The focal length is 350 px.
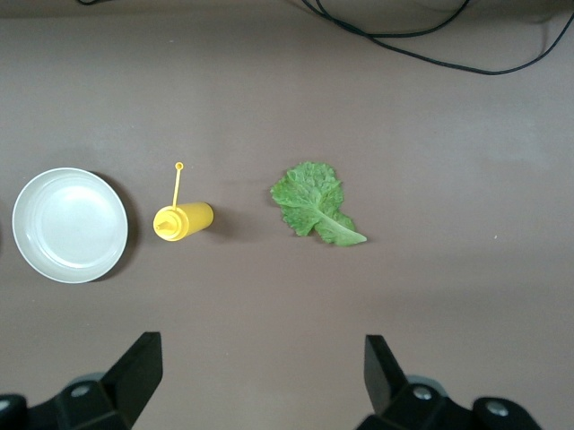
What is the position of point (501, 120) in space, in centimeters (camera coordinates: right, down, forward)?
(35.5, -16.0, 57.5)

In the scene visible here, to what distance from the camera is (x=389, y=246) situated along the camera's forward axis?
59.8cm

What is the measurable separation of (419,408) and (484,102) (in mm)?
608

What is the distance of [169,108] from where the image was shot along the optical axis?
58.7 centimetres

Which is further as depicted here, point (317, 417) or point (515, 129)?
point (317, 417)

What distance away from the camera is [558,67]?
0.566m

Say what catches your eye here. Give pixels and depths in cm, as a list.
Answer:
- green lettuce leaf (315,203): 57.3 cm
- beige plate (69,224): 60.2 cm
- yellow squeeze bottle (182,220): 46.0 cm

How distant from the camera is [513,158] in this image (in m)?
0.579

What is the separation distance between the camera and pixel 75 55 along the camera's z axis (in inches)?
22.99

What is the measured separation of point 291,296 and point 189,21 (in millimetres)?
496

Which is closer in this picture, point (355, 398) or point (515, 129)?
point (515, 129)

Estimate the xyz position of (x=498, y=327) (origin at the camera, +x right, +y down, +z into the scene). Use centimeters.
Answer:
(36.6, 19.5, 60.3)

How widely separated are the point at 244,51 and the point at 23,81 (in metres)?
0.383

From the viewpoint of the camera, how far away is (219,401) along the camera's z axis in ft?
2.064

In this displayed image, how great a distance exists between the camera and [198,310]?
0.616 meters

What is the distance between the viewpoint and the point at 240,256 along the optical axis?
60.6cm

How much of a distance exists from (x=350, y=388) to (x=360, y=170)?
0.388 m
